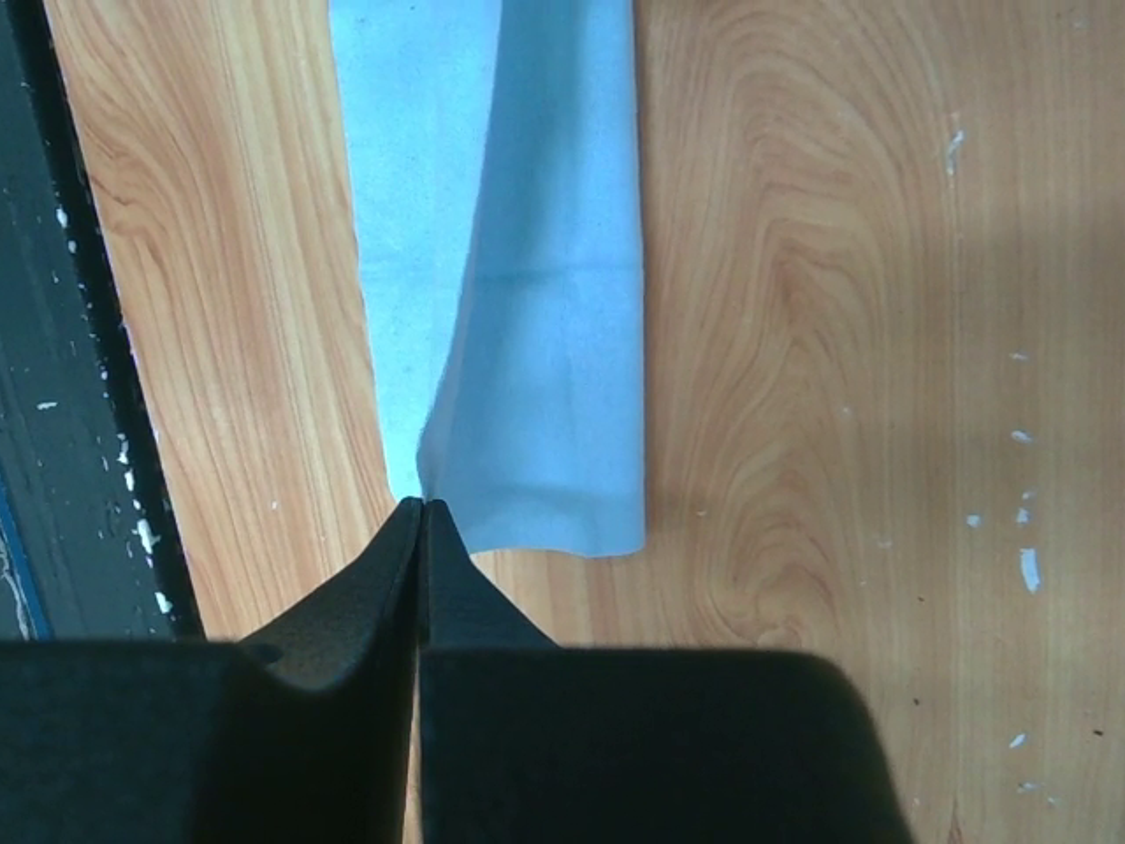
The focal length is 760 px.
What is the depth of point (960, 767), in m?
0.157
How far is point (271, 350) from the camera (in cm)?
19.6
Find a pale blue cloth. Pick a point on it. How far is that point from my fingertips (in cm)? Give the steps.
Where the fingertips would meet: at (423, 517), depth ≈ 14.9 cm
Pale blue cloth: at (489, 83), depth ≈ 15.3 cm
Ahead = object depth - fingertip depth = 15.3 - 14.9 = 0.4 cm
Right of the fingertips ≈ 1.3 cm
Down from the fingertips ≈ -8.7 cm
Straight-line distance = √(ahead² + right² + down²) = √(0.4² + 1.3² + (-8.7)²) = 8.8 cm
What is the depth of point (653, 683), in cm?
3.3
